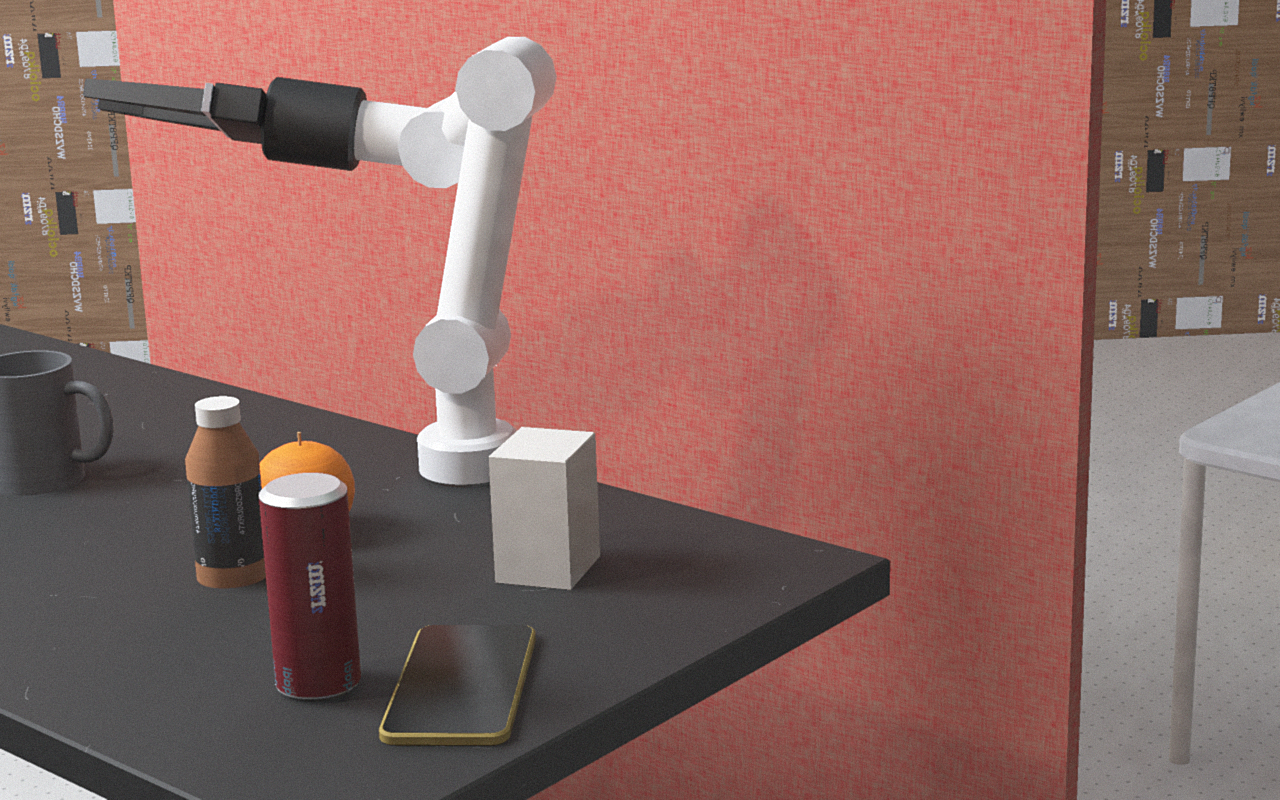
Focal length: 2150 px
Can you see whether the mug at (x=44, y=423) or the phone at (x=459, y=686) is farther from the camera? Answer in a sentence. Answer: My answer is the mug.
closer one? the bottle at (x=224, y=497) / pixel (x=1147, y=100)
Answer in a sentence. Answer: It looks like the bottle at (x=224, y=497) is nearer.
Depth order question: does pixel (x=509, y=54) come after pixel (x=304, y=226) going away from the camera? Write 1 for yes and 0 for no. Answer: 0
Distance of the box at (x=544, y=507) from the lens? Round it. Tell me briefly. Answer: 147 centimeters, roughly.
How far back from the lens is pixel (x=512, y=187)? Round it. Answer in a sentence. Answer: I'd say 163 centimeters.
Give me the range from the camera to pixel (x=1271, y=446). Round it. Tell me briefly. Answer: About 272 centimeters from the camera.
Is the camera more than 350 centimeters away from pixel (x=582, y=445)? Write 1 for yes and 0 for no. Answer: 0
